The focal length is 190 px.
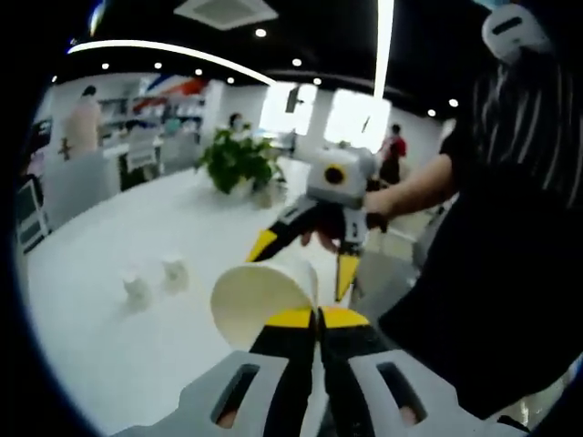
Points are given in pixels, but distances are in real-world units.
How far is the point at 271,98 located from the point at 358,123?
2.678 m

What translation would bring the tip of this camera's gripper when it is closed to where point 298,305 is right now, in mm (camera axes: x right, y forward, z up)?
(-5, -26, 7)

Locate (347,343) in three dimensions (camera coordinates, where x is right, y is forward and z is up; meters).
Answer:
(0.015, 0.071, -0.051)

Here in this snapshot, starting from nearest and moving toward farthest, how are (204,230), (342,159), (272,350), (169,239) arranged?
1. (272,350)
2. (342,159)
3. (169,239)
4. (204,230)

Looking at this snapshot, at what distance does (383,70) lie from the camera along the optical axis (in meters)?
2.364

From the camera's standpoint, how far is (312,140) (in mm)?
5203

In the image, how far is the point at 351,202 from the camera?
9.86 inches

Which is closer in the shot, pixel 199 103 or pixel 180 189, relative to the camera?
pixel 180 189

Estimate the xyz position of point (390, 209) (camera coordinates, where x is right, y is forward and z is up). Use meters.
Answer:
(0.131, 0.312, 0.025)

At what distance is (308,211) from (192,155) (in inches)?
120.34

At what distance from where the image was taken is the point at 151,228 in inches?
20.25

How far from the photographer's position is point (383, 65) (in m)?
2.179

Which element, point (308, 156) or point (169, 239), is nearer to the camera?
point (169, 239)

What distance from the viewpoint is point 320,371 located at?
0.946ft

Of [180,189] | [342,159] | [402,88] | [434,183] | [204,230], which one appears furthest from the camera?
[402,88]

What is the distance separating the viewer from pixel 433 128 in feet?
13.900

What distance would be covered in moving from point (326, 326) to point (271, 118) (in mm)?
6076

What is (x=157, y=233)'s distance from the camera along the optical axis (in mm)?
501

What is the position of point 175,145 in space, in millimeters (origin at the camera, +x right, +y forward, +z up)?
(-2030, 2155, 1169)

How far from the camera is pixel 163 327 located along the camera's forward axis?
10.50 inches

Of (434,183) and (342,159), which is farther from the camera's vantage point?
(434,183)

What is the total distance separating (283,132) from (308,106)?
107.7 centimetres

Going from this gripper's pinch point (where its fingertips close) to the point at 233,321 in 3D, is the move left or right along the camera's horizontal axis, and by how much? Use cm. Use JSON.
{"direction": "left", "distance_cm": 4.7}

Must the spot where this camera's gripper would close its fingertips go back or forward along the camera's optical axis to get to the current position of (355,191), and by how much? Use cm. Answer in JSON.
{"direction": "forward", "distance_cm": 11.6}

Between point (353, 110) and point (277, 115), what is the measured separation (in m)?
2.228

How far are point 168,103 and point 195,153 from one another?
140.5cm

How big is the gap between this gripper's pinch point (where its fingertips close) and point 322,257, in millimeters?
500
